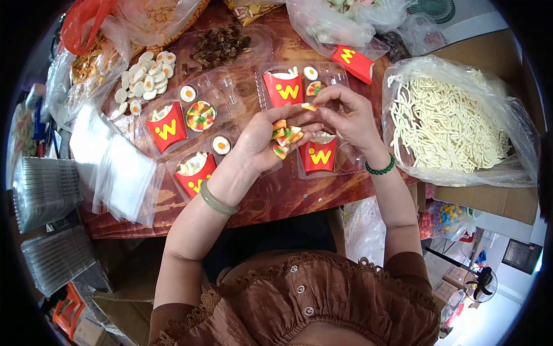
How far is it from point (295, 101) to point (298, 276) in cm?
29.8

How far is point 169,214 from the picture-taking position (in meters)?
0.31

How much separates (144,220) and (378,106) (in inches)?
24.54

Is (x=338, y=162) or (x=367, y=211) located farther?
(x=367, y=211)

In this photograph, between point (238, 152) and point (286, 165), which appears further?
point (286, 165)

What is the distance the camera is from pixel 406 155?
0.41 metres

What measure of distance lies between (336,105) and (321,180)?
0.16 m

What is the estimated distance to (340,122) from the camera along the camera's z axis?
25.3cm

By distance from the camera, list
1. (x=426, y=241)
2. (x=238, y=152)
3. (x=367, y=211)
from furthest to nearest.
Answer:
(x=426, y=241) → (x=367, y=211) → (x=238, y=152)

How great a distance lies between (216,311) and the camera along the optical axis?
0.15m

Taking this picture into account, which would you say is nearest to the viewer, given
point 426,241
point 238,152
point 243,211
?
point 238,152

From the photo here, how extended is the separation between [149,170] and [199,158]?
0.382 ft

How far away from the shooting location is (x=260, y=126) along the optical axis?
23.1 centimetres

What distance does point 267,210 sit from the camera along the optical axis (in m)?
0.35

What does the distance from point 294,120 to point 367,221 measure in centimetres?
61.7

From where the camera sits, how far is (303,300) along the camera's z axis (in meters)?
0.17

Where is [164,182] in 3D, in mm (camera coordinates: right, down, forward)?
(-224, 18, 306)

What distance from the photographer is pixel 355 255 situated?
633 mm

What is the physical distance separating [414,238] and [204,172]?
0.41 m

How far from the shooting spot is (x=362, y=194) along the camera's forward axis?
399 mm

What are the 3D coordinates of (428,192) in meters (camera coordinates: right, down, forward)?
(1.190, 0.141, 1.006)

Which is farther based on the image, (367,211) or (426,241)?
(426,241)

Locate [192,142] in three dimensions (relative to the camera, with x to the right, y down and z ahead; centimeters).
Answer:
(-15.8, -5.8, 30.5)
